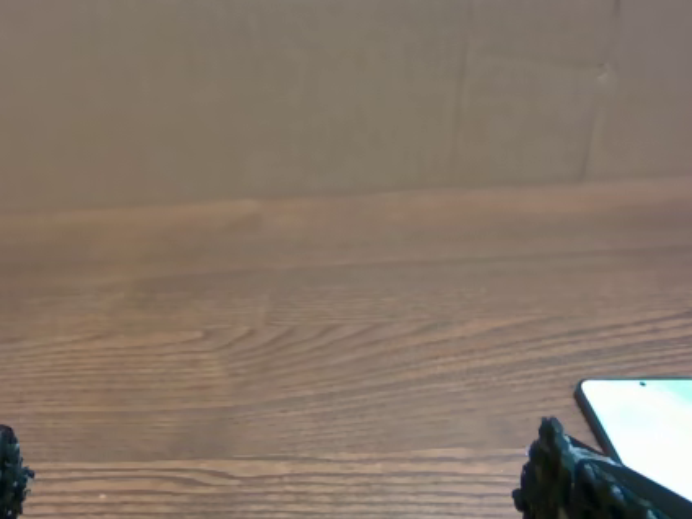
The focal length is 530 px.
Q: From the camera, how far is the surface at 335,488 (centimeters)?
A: 27.7
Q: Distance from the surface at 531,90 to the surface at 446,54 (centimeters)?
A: 10.0
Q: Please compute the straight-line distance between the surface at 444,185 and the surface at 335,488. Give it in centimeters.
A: 42.0
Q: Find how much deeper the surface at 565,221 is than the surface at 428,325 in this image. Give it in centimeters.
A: 14.3
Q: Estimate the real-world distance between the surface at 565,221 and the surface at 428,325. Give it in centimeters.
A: 22.6
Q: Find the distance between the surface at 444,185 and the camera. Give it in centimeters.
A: 62.5
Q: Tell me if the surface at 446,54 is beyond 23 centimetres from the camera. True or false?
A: true
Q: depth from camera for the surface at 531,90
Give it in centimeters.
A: 58.5
